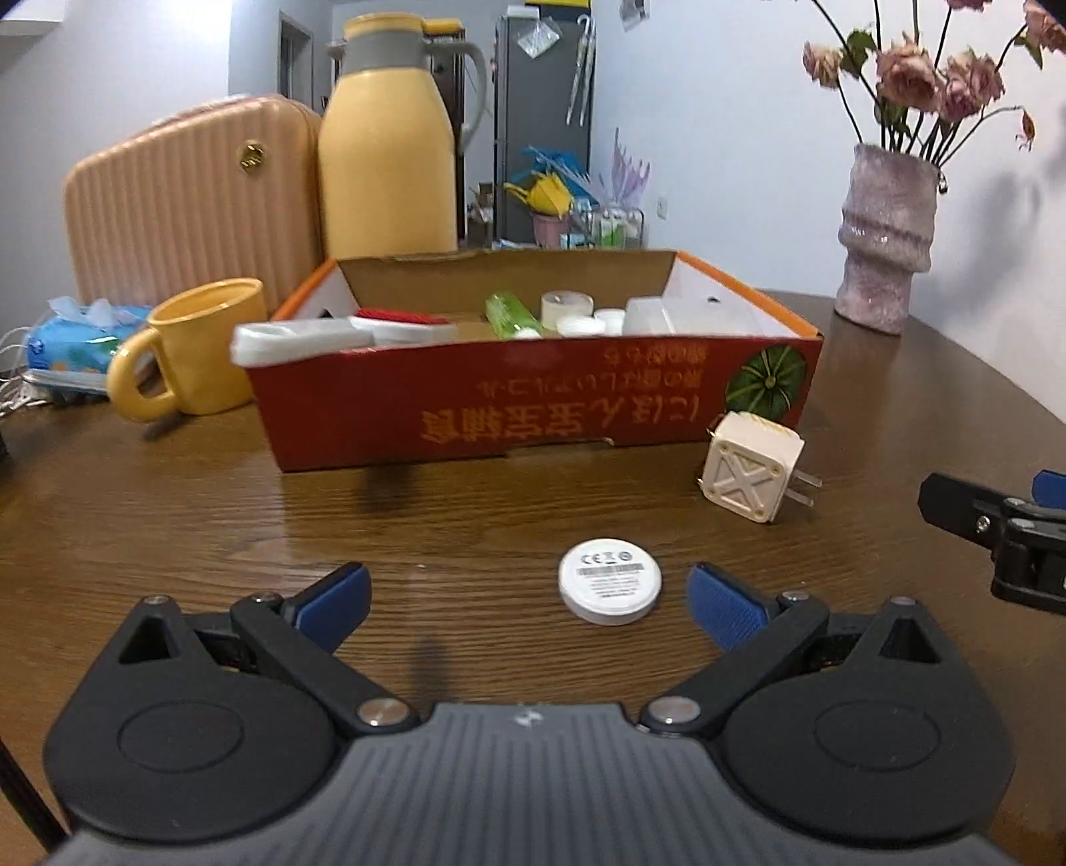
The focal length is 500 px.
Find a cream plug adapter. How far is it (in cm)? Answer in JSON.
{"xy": [750, 467], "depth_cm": 22.0}
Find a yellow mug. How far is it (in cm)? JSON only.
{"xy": [194, 357], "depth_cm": 28.3}
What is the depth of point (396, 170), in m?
0.40
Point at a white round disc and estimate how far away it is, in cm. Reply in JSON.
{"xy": [610, 590], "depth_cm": 18.4}
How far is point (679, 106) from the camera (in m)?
1.42
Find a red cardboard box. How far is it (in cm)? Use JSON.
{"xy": [533, 407], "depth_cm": 25.6}
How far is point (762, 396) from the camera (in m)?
0.28
